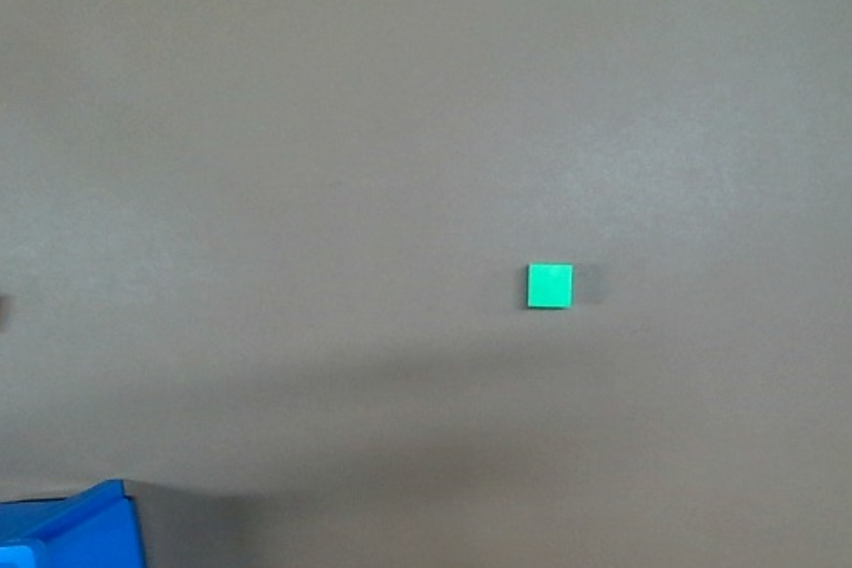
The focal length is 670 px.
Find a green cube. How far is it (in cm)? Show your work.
Pixel: (549, 277)
Opposite edges: (529, 285), (572, 285)
Size in pixels = 572 - 529 = 43 px
Real size ≈ 3.5 cm
Depth = focal length · real size / size in pixels = 670 · 3.5 / 43 = 54.5 cm
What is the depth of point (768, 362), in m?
0.574
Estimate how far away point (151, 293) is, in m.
0.600
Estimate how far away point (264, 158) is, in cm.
57.4
